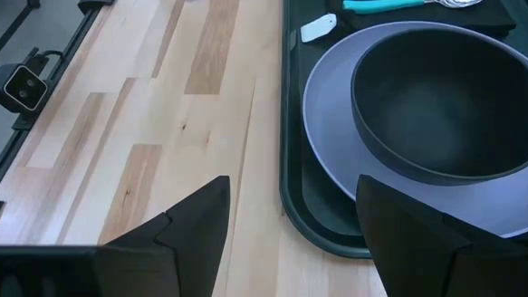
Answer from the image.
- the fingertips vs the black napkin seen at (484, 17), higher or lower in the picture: lower
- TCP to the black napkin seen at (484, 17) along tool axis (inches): 13.0
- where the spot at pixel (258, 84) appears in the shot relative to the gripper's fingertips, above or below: above
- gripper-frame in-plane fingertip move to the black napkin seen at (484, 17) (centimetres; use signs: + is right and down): [28.4, -6.7]
